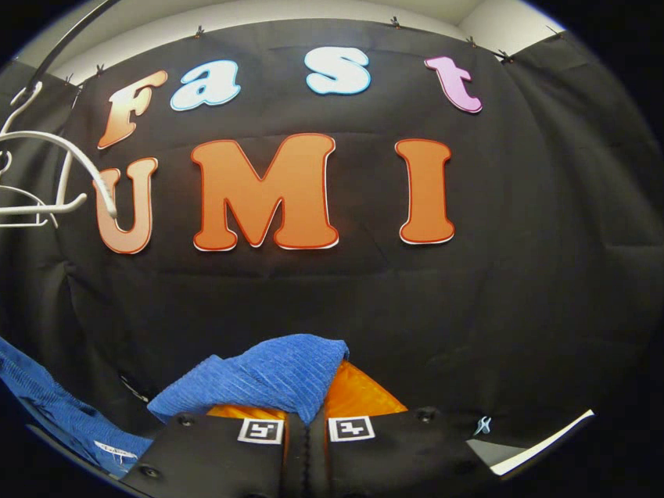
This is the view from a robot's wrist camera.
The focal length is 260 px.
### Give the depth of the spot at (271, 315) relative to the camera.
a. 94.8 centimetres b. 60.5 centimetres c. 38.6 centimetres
b

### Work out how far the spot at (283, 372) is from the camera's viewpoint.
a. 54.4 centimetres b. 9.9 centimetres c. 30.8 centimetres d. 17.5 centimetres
b

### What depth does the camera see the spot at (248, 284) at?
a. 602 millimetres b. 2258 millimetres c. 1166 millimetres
a

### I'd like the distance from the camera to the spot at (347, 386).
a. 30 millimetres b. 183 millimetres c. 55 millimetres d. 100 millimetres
d

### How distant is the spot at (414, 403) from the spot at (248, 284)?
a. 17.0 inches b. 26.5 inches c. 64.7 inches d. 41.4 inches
b

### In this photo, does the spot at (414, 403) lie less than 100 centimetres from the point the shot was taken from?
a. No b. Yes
b

